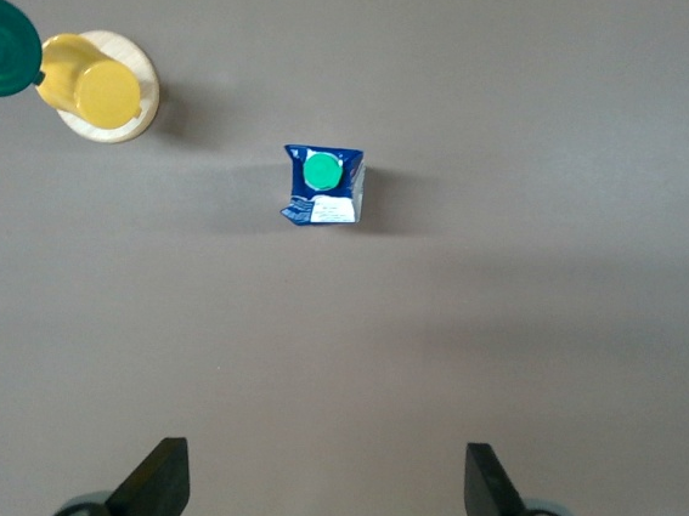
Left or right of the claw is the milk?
Confirmed: left.
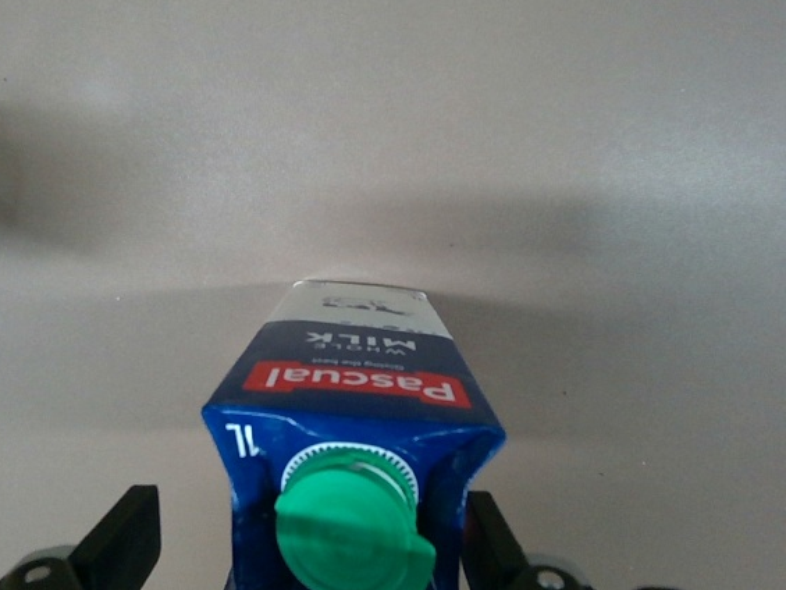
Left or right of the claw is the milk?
Confirmed: right.
